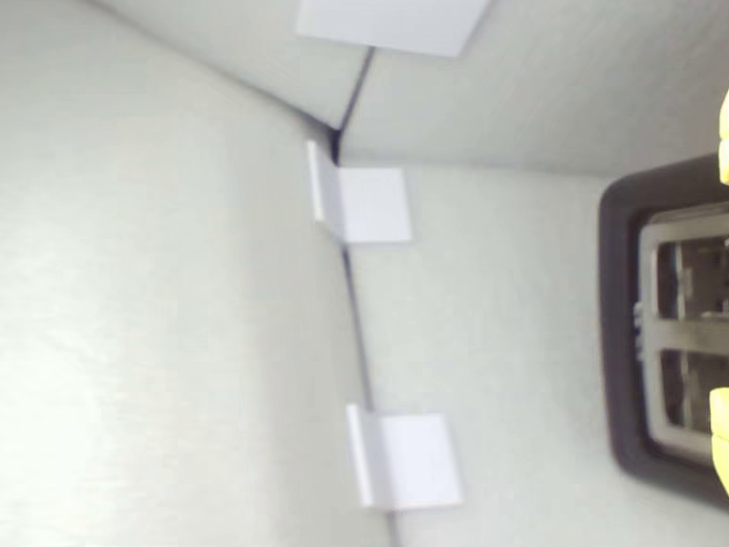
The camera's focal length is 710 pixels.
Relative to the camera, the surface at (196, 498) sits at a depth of 36 centimetres.
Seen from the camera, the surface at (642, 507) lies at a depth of 55 centimetres.
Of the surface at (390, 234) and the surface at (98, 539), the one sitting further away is the surface at (390, 234).
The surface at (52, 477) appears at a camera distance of 33 centimetres.
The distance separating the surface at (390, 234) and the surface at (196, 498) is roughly 28 centimetres.
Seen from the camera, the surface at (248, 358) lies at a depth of 42 centimetres.
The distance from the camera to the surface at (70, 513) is 33 centimetres.
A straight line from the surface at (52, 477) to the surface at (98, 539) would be 4 centimetres long.
